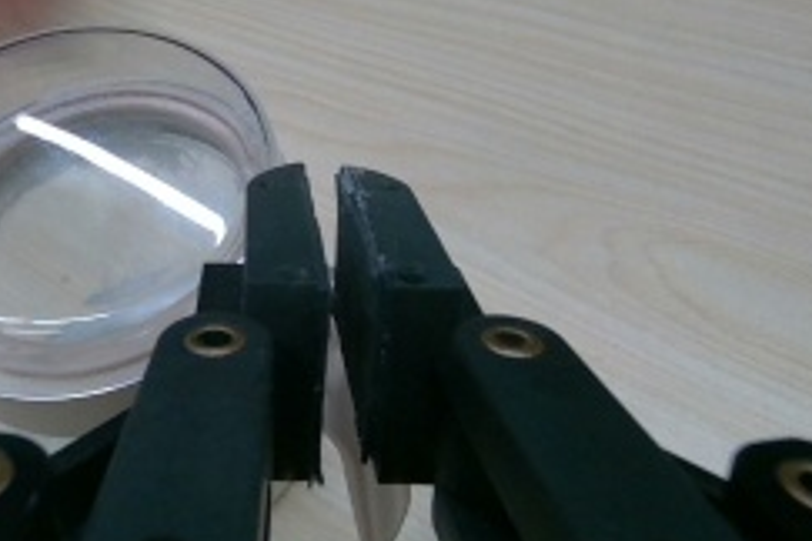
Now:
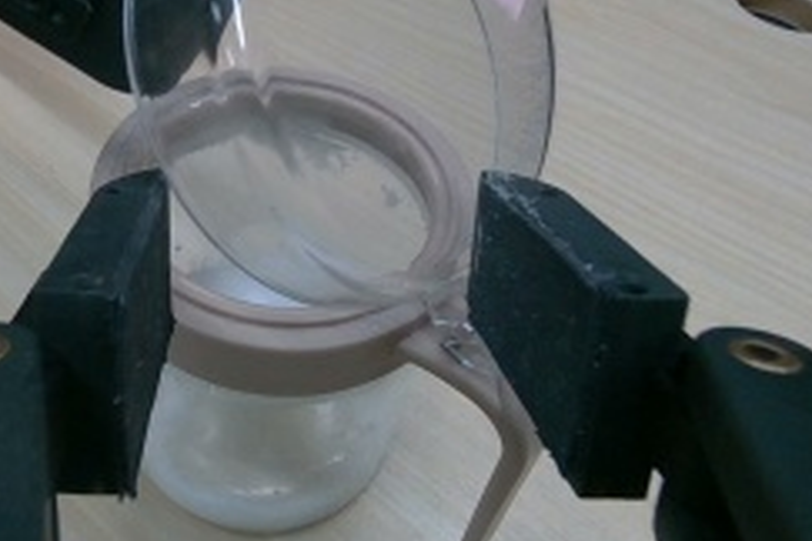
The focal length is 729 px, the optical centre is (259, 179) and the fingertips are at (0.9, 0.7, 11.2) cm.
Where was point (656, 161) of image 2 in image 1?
[581, 75]
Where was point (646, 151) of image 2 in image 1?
[570, 67]
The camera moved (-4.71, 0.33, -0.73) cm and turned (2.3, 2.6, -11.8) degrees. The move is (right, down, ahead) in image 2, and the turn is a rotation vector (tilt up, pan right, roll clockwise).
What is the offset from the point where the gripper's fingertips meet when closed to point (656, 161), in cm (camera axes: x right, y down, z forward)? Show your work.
Same point in image 1: (581, 75)
Lens distortion: small
Corrected for the turn = (581, 75) rotated by (-2.3, -2.6, 11.8) degrees = (553, 169)
Disparity in x = 553 - 656 = -103 px
Pixels from centre = 553 - 259 = 294 px
Depth = (focal length * move right - pixels from centre * move ahead) / disparity = (729 * (-4.71) - 294 * (-0.73)) / (-103) = (-3433.59 - (-214.62)) / (-103) = -3218.97 / (-103) = 31.3 cm
Right of the camera ~ 17.2 cm
Down from the camera ~ -0.8 cm
Offset = (right, down, depth) - fingertips = (17.2, -0.8, 31.3) - (0.9, 0.7, 11.2) = (16.3, -1.5, 20.1) cm
Between the fingers? no
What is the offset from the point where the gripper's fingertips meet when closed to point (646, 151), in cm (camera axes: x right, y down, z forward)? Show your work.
Same point in image 1: (570, 67)
Lens distortion: small
Corrected for the turn = (570, 67) rotated by (-2.3, -2.6, 11.8) degrees = (544, 159)
Disparity in x = 544 - 646 = -102 px
Pixels from centre = 544 - 259 = 285 px
Depth = (focal length * move right - pixels from centre * move ahead) / disparity = (729 * (-4.71) - 285 * (-0.73)) / (-102) = (-3433.59 - (-208.05)) / (-102) = -3225.54 / (-102) = 31.6 cm
Right of the camera = (x - centre x) * depth / focal length = (646 - 259) * 31.6 / 729 = 16.8 cm
Down from the camera = (y - centre y) * depth / focal length = (151 - 179) * 31.6 / 729 = -1.2 cm
Offset = (right, down, depth) - fingertips = (16.8, -1.2, 31.6) - (0.9, 0.7, 11.2) = (15.9, -1.9, 20.4) cm
Between the fingers? no
